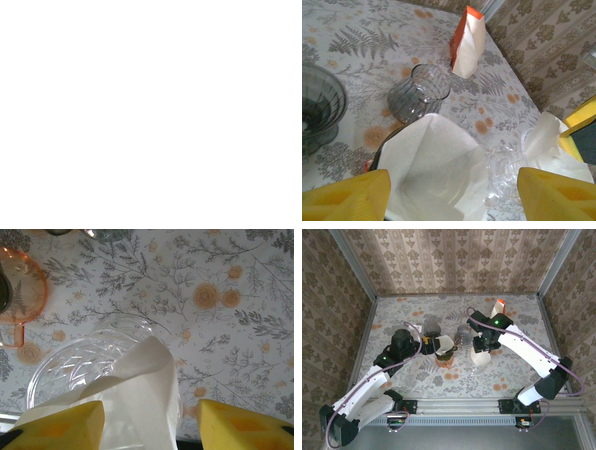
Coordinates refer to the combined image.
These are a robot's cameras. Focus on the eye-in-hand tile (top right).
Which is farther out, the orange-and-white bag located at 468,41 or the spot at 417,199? The orange-and-white bag located at 468,41
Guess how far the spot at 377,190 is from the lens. Approximately 0.079 meters
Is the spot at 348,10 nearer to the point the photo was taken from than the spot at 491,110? Yes
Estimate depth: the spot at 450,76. Approximately 0.501 meters
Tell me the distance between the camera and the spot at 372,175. Approximately 0.081 meters
